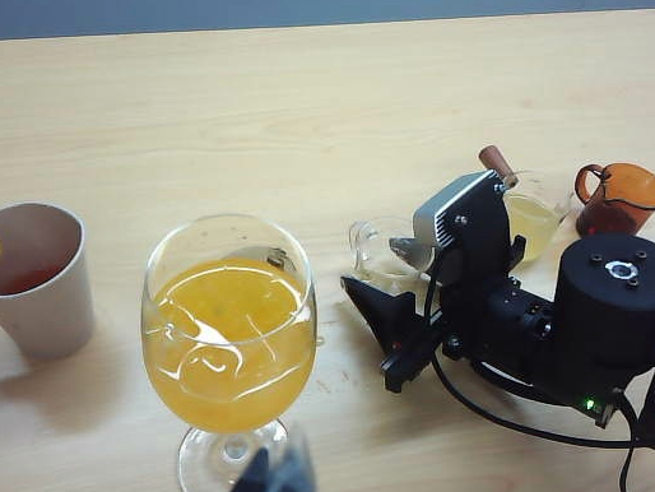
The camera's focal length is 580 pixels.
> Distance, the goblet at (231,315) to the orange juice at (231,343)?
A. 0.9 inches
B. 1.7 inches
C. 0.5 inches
A.
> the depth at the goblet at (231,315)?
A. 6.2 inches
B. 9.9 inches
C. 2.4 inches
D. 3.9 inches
B.
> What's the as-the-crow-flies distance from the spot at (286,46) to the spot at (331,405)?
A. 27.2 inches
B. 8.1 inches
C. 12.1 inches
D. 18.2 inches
D.
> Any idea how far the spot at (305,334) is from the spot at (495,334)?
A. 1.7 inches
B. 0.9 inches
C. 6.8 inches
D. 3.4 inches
C.
